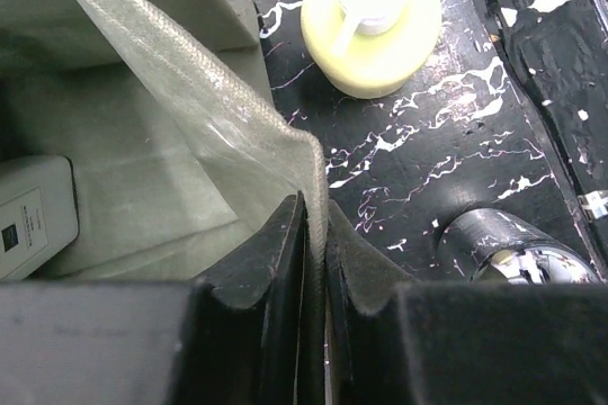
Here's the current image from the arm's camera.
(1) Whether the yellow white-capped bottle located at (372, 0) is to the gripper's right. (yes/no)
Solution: yes
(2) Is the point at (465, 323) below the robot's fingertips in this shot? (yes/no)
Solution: yes
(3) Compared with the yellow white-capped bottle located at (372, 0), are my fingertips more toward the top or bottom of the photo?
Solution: bottom
